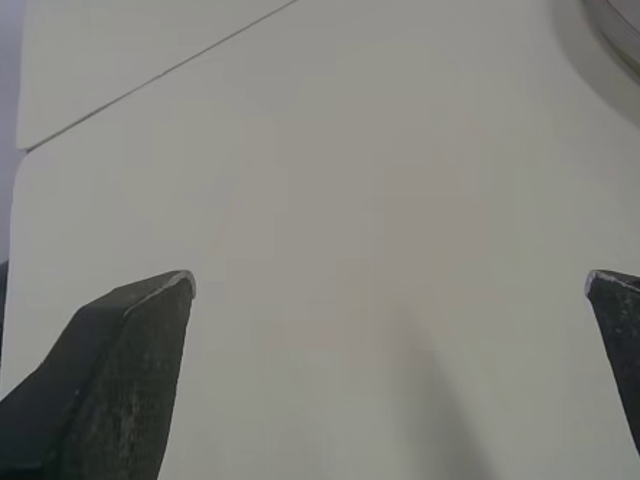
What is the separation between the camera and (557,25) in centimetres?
23.8

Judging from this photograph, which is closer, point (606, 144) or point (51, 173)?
point (606, 144)

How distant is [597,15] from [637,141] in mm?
55

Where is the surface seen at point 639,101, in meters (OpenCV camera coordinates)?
(0.120, -0.052, 0.205)

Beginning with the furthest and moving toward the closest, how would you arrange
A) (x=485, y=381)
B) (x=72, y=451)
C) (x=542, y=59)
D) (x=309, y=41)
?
(x=309, y=41), (x=542, y=59), (x=485, y=381), (x=72, y=451)

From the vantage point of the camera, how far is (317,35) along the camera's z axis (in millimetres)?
311

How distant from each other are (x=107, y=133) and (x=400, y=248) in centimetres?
21.8

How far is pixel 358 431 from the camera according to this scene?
0.601ft

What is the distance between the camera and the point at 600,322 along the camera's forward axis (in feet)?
0.314

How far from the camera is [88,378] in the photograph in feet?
0.208

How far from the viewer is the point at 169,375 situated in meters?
0.090

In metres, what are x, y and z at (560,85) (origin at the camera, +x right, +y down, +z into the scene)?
(0.097, -0.062, 0.223)

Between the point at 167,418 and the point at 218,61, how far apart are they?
28.4 centimetres

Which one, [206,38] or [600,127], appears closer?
[600,127]

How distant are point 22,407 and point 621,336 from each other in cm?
8.4

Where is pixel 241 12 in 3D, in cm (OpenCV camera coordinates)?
(-4.9, -14.4, 35.9)

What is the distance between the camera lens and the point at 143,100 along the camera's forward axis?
0.350m

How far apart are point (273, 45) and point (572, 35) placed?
0.535ft

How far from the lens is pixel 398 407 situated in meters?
0.183

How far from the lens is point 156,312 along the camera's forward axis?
84 mm

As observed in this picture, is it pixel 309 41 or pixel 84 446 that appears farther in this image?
pixel 309 41

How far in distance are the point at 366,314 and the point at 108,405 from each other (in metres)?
0.144

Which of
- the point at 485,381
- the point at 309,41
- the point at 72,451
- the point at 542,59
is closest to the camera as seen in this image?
the point at 72,451
